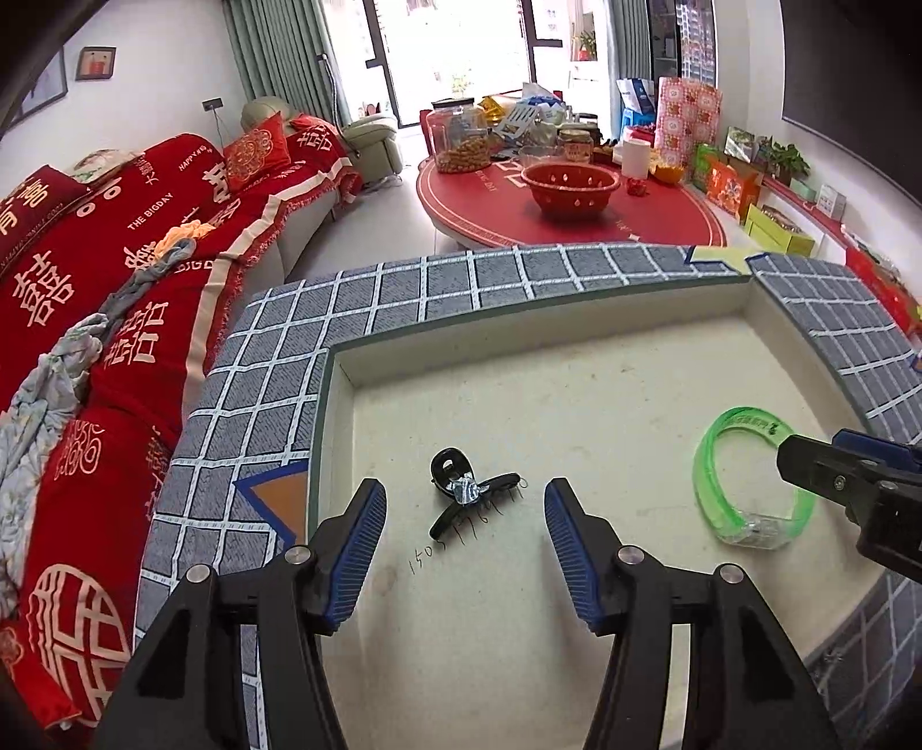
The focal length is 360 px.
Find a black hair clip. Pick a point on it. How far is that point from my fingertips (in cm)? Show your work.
Where the fingertips would meet: pixel (464, 488), depth ≈ 13.1 cm
Black hair clip: pixel (453, 475), depth ≈ 14.1 cm
Ahead = object depth - fingertip depth = 14.1 - 13.1 = 1.0 cm
Right of the fingertips ≈ -0.5 cm
Down from the fingertips ≈ -0.3 cm
Straight-line distance = √(ahead² + right² + down²) = √(1.0² + (-0.5)² + (-0.3)²) = 1.2 cm
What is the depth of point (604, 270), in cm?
25.8
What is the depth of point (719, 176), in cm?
140.5
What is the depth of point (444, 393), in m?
0.194
